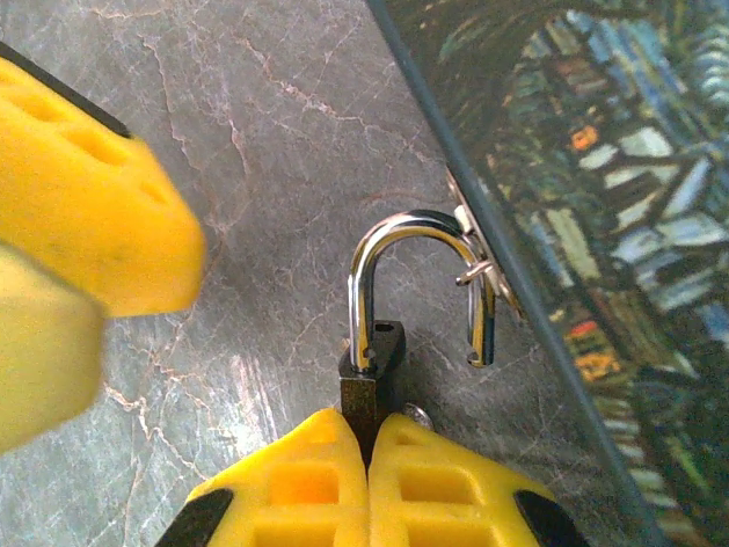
Between the point at [268, 316] and the padlock located at [373, 354], the one that comes first in depth is the padlock located at [373, 354].
The estimated depth of the point at [84, 247] from the camera is 8 centimeters.
The 3D distance between the shackle located at [396, 225] and the point at [268, 316] comes to 8 centimeters.
Seen from the camera, the point at [373, 129] lies at a depth of 14 centimeters.
In camera coordinates, the point at [75, 138] has a depth of 8 centimeters.
Measured point to point, the point at [103, 189] and the padlock located at [373, 354] are 6 centimeters apart.
Measured from the camera, the shackle located at [396, 225] is 8 centimeters away.
